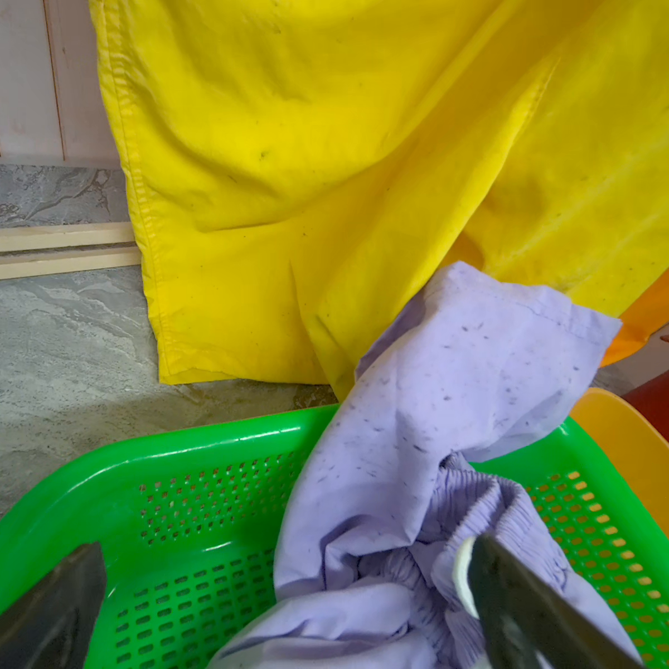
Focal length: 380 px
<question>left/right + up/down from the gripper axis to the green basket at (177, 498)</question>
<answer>Go 2.2 inches to the left and 2.8 inches down.</answer>
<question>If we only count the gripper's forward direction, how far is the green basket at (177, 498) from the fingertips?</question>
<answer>Still 3.1 inches.</answer>
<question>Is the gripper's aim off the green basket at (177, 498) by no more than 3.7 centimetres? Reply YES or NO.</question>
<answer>NO</answer>
